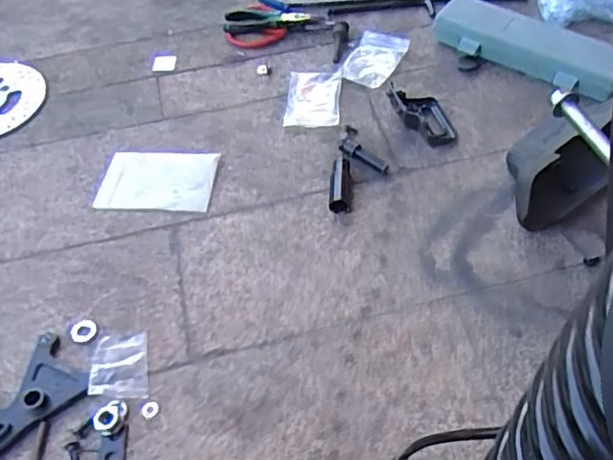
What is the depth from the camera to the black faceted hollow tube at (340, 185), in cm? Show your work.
Edges: (342, 156), (338, 214)
Actual size parallel to the image plane ≈ 7.6 cm
Size in the image = sqrt((342 - 338)^2 + (214 - 156)^2) = 58 px
Focal length ≈ 600 px
Distance = focal length * actual size / size in the image = 600 * 7.6 / 58 = 78.6 cm
